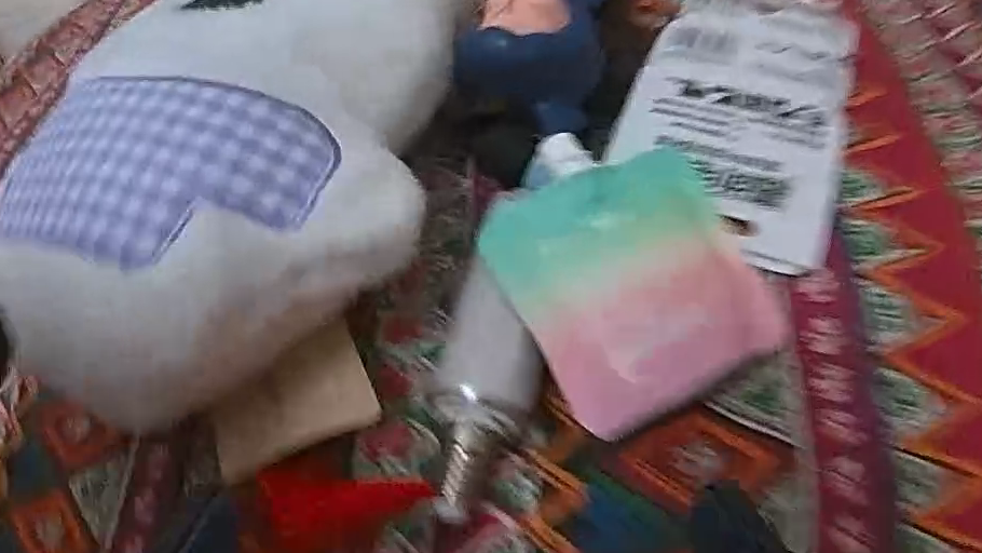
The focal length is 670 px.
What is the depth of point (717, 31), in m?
0.248
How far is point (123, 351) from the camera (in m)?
0.157
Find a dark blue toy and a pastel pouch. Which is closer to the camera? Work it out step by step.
Dark blue toy: at (536, 56), depth ~ 21.4 cm
Pastel pouch: at (621, 270), depth ~ 17.5 cm
Comparison: 17.5 < 21.4
Closer: pastel pouch
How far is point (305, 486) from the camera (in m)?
0.182
